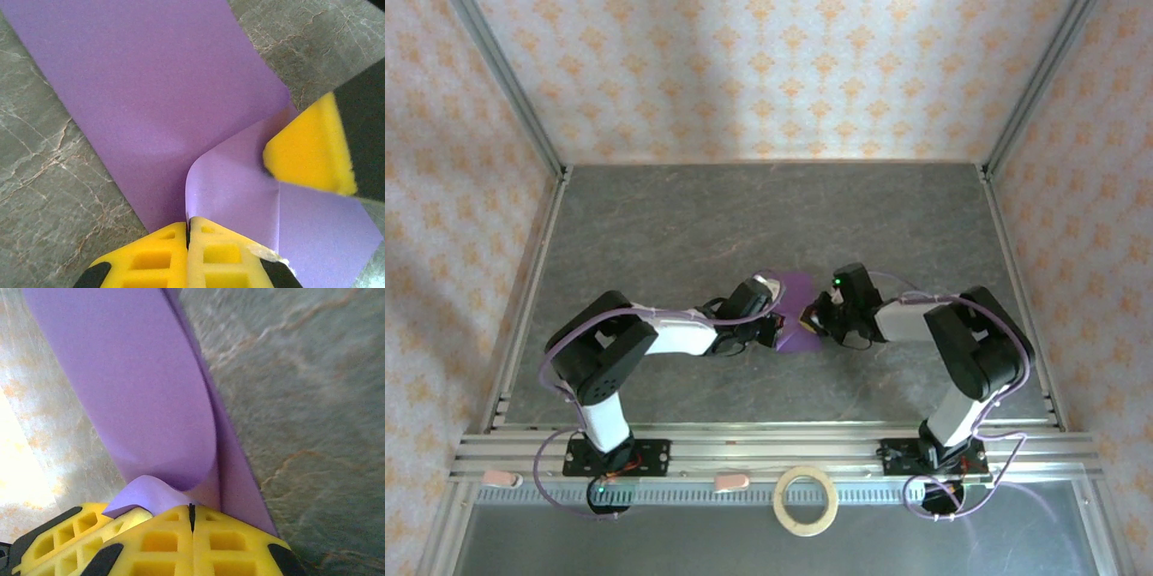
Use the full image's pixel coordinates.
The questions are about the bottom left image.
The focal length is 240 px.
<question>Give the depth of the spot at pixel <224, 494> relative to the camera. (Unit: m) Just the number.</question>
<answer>0.079</answer>
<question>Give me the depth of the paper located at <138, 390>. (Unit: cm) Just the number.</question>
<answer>9.5</answer>
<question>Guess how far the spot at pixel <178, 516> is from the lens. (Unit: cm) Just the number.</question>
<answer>8.1</answer>
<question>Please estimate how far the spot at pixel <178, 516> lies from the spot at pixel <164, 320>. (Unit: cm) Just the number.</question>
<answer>6.4</answer>
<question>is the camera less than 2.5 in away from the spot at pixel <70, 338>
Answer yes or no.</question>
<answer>No</answer>
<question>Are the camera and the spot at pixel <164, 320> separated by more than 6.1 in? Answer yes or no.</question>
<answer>No</answer>
